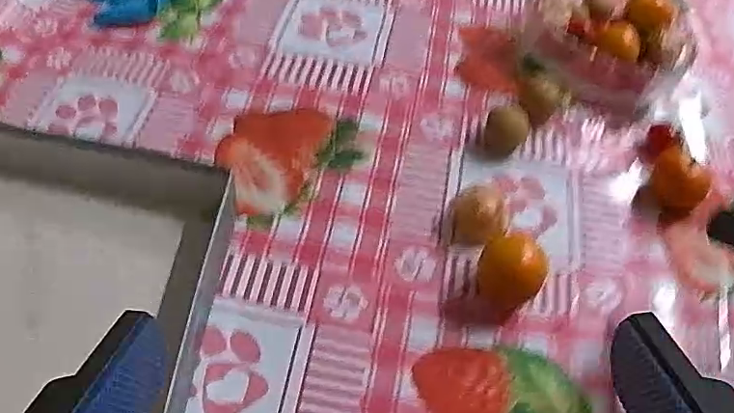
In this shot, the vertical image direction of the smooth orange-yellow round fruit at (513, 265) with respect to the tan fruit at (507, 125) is down.
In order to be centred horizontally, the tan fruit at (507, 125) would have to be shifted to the left.
